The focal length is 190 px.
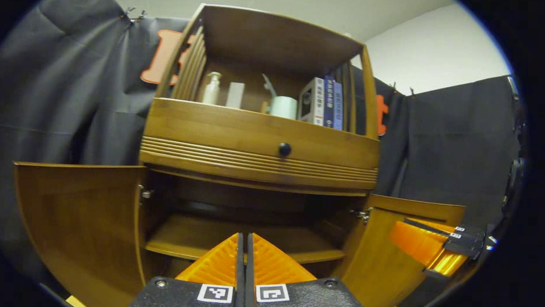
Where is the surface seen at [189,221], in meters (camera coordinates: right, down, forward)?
(-0.262, 0.258, 0.531)

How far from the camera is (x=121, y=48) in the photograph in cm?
51.8

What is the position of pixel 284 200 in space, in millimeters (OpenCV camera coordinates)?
(50, 207, 715)

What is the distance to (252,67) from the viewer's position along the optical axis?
0.696 m

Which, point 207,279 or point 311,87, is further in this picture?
point 311,87

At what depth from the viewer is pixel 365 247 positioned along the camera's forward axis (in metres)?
0.347

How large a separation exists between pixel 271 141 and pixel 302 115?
43.4 cm

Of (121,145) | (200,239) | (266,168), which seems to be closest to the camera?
(266,168)

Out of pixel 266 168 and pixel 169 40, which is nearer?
pixel 266 168

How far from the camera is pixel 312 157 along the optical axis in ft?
1.138

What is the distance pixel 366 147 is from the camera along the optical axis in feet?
1.244

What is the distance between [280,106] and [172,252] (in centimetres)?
53.4

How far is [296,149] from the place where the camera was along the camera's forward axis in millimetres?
341

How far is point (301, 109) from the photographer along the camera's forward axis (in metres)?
0.731

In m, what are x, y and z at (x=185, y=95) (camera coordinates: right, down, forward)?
(-0.265, -0.204, 0.509)

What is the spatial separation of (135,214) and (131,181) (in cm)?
8.6

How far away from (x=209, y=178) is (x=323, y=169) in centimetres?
21.3

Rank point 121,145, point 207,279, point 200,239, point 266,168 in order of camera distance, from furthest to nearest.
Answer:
point 121,145 → point 200,239 → point 266,168 → point 207,279

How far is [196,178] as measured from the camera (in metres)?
0.311

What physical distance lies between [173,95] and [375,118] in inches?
20.86

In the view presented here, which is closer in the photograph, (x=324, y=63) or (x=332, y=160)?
(x=332, y=160)

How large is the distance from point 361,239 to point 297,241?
210mm

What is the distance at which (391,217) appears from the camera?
0.304 m
